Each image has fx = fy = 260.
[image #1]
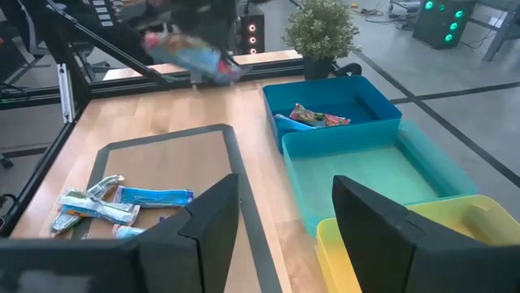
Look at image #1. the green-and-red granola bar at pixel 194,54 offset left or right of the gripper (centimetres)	left 9.1
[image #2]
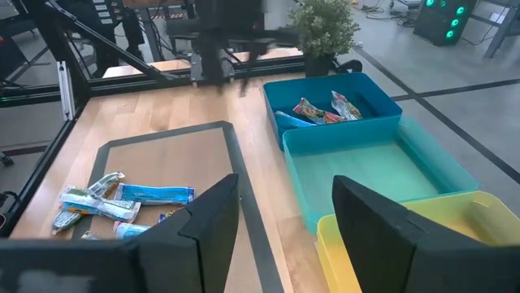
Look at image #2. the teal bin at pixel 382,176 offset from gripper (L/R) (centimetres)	right 21.3
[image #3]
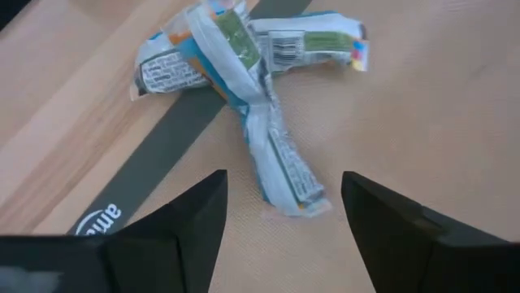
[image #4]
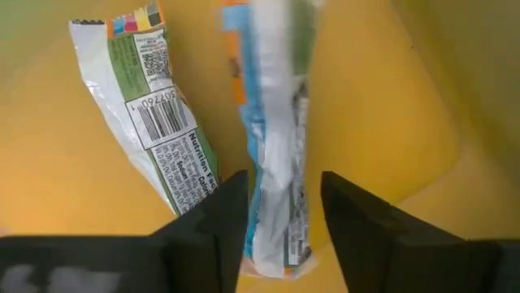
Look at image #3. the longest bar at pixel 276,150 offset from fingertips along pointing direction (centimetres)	3.1
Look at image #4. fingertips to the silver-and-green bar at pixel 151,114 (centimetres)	left 5.3 / up 3.1 / forward 0.3
